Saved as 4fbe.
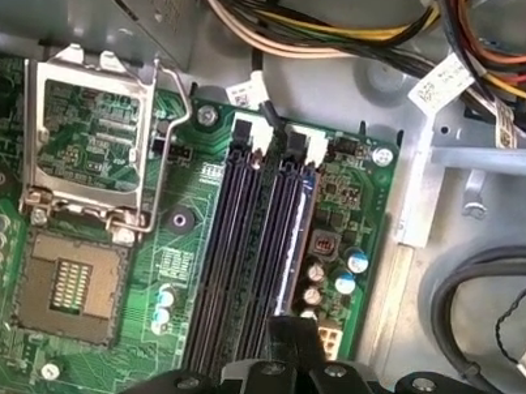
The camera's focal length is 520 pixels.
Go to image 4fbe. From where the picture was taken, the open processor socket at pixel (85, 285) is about eight inches away.
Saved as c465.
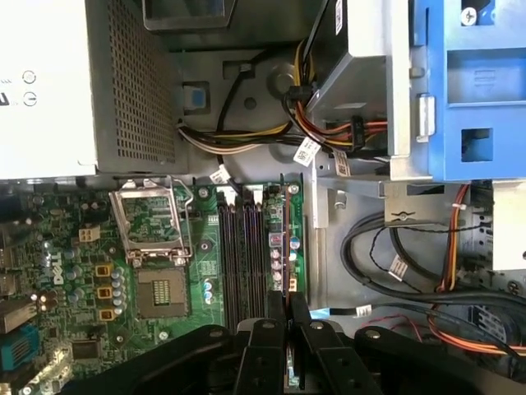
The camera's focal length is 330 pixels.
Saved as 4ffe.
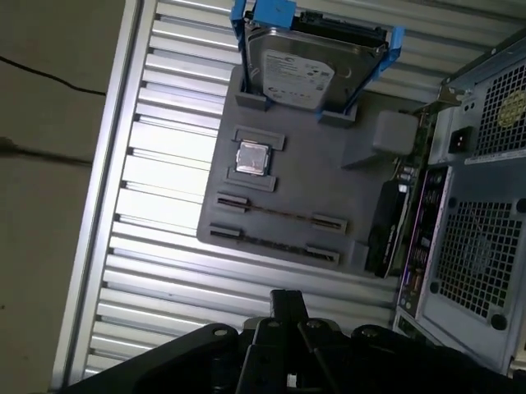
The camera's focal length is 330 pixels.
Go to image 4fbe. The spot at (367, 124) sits nine inches from the camera.
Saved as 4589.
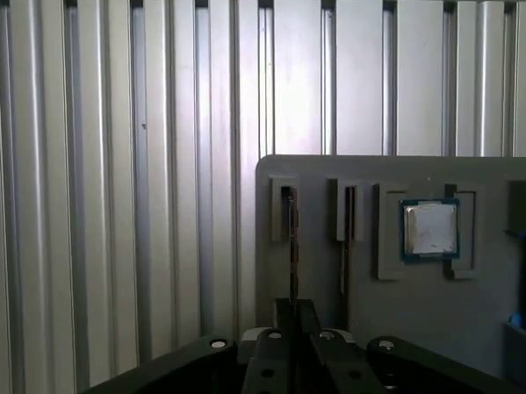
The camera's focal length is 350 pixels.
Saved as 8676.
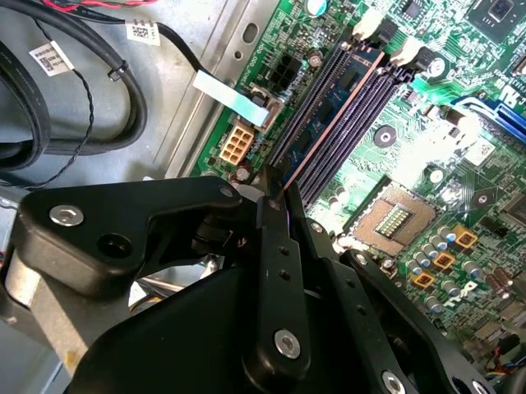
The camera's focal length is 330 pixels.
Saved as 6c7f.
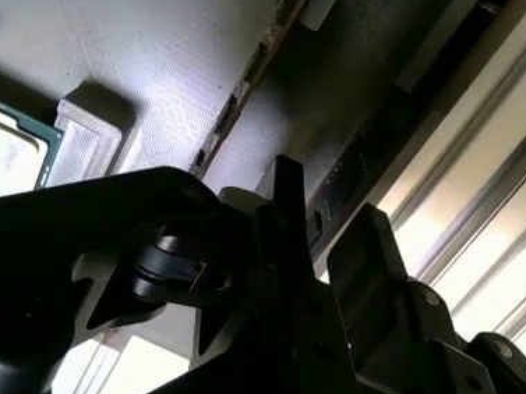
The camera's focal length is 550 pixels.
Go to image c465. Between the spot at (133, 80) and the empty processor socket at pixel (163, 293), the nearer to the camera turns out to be the spot at (133, 80).
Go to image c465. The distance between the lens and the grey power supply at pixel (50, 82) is four inches.
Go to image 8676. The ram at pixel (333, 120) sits six inches from the camera.
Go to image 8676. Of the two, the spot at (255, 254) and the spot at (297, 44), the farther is the spot at (297, 44).
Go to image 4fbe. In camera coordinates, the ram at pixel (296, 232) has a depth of seven inches.
